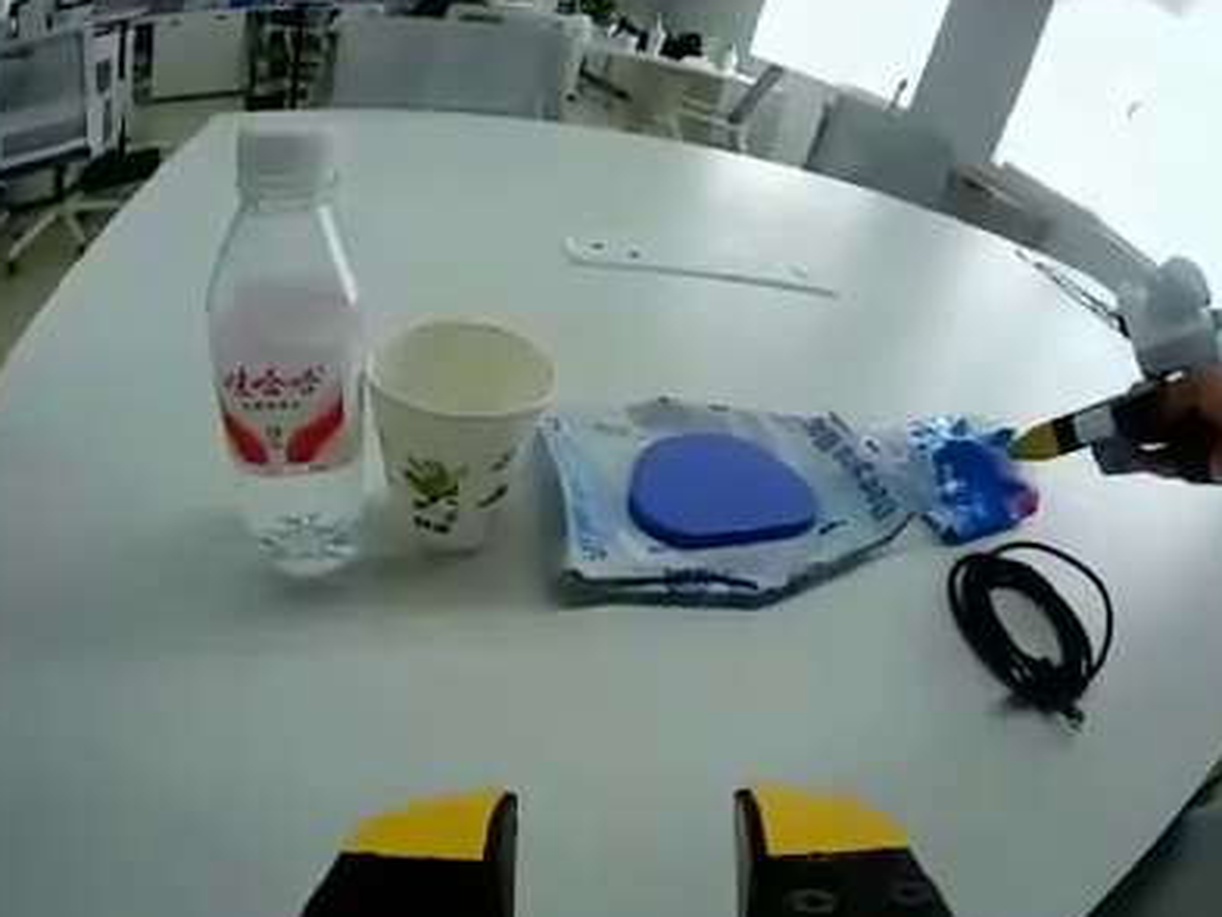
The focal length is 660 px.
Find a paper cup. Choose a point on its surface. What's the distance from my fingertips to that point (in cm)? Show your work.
Where the fingertips would meet: pixel (614, 760), depth ≈ 12.4 cm
Paper cup: pixel (459, 388), depth ≈ 27.3 cm
Forward = object depth − fingertip depth = 27.3 − 12.4 = 14.9 cm
Right of the fingertips ≈ -6.9 cm
Down from the fingertips ≈ -10.1 cm
Total distance = √(forward² + right² + down²) = √(14.9² + (-6.9)² + (-10.1)²) = 19.3 cm
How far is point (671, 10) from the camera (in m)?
4.580
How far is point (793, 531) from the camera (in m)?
0.335
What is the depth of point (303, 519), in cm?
22.6
